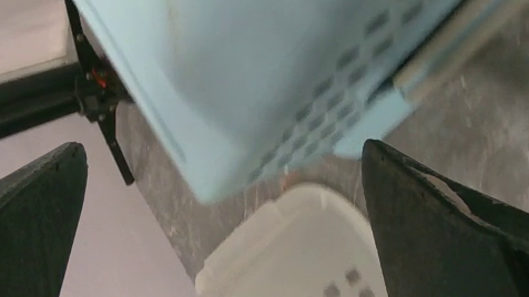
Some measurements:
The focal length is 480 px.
<question>I want to know the distance between the gripper fingertips and the white basket near (291, 279). Measure in millimetres. Format: JSON</question>
<answer>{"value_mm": 115}</answer>
